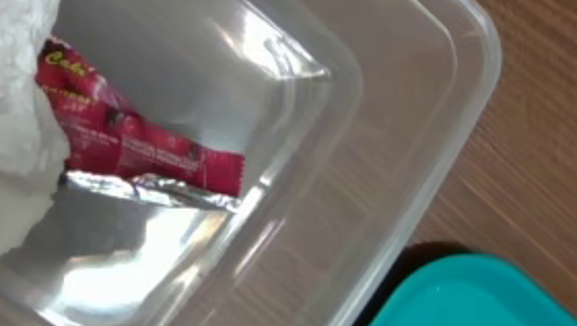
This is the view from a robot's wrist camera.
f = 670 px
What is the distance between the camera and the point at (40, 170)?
approximately 23.4 centimeters
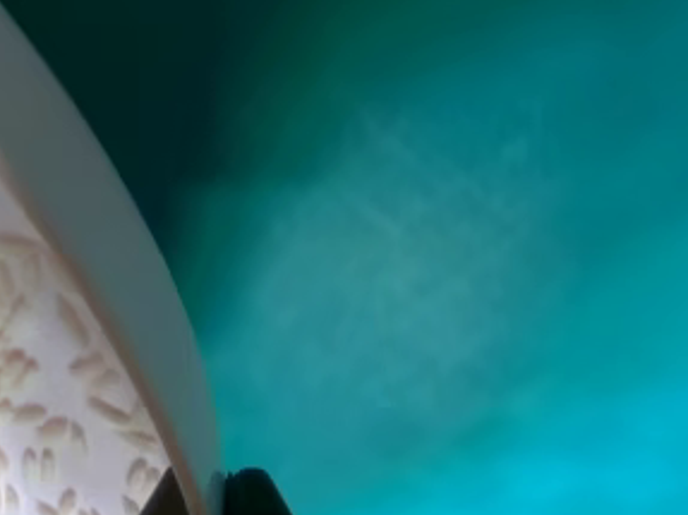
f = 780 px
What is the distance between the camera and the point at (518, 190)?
approximately 11.6 centimeters
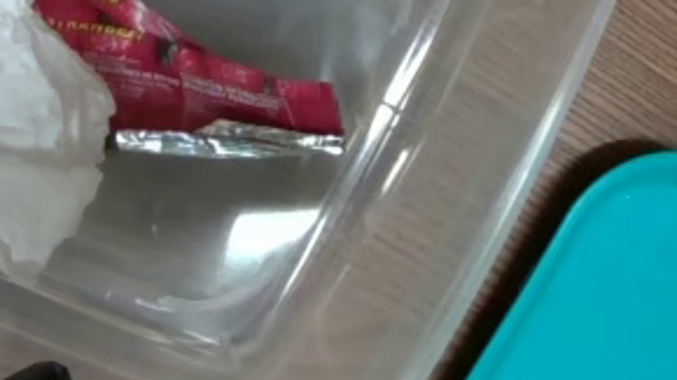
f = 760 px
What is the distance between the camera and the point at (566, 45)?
approximately 17.0 centimeters
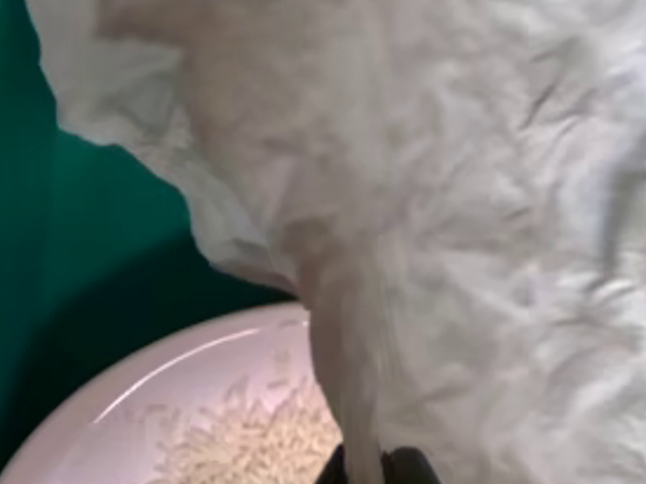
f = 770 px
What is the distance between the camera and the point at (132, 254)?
approximately 20.4 centimeters
